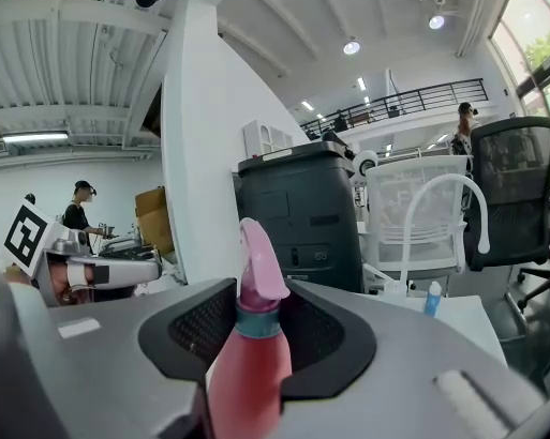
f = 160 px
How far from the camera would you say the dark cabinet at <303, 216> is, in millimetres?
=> around 691 mm
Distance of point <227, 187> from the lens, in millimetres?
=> around 718 mm
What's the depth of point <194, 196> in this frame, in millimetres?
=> around 584 mm
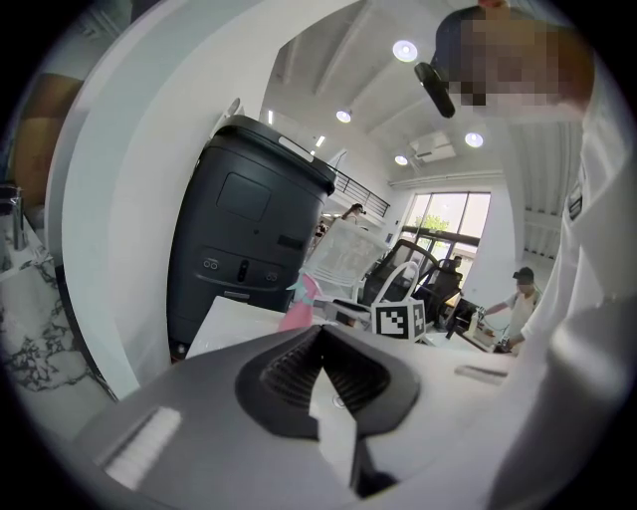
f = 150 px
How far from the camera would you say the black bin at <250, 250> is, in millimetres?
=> around 500 mm
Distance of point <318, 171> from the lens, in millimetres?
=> around 487 mm
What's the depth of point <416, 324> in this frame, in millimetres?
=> around 197 mm
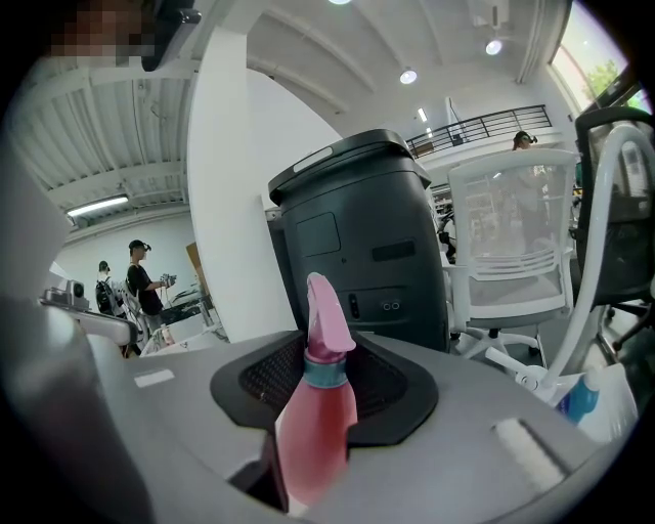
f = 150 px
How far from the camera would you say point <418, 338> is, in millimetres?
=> around 412 mm
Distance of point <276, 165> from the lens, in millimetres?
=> around 1464 mm
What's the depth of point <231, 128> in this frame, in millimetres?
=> around 424 mm
